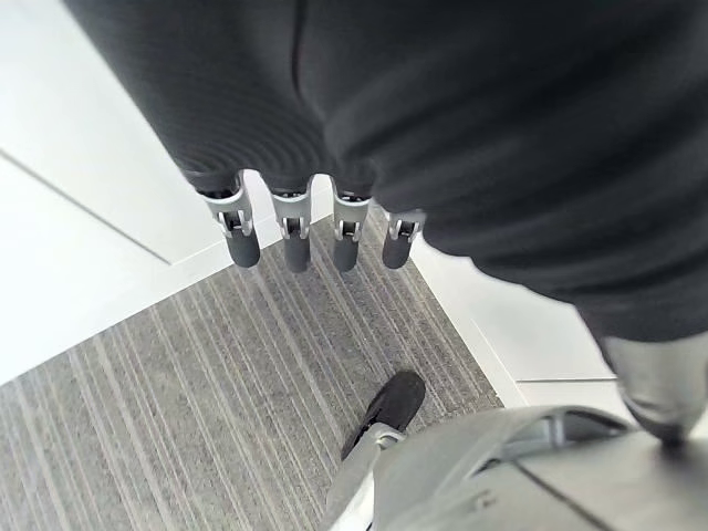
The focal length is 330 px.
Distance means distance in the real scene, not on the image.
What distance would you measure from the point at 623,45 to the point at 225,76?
0.199 feet

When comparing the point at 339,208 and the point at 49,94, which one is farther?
the point at 49,94

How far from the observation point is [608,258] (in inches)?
2.47

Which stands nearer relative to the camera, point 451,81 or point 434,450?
point 451,81

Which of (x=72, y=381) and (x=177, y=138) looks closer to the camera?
(x=177, y=138)

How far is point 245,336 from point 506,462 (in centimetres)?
50.1

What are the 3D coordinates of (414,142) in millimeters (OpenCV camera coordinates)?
(9, -24, 61)

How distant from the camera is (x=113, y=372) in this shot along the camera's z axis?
1.777ft

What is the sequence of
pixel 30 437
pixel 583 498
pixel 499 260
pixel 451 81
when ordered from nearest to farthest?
pixel 451 81 < pixel 499 260 < pixel 583 498 < pixel 30 437

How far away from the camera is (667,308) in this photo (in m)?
0.069

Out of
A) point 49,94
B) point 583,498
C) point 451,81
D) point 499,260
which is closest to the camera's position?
point 451,81

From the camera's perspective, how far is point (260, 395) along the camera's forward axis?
54.3 centimetres

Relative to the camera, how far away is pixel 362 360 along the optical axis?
562mm

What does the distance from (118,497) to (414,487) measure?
1.920 feet

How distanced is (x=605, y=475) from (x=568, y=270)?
0.270 ft

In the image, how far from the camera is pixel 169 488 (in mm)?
513

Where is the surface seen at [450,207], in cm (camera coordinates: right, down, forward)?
(1.8, -1.4, 6.9)

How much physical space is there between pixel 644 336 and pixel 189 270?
574 mm

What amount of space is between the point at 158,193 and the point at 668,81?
0.414 m

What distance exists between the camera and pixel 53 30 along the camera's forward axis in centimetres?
18.7

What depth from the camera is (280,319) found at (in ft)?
1.869

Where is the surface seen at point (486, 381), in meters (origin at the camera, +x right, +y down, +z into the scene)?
(0.206, 0.179, 0.566)

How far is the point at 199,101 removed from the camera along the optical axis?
6.4 cm
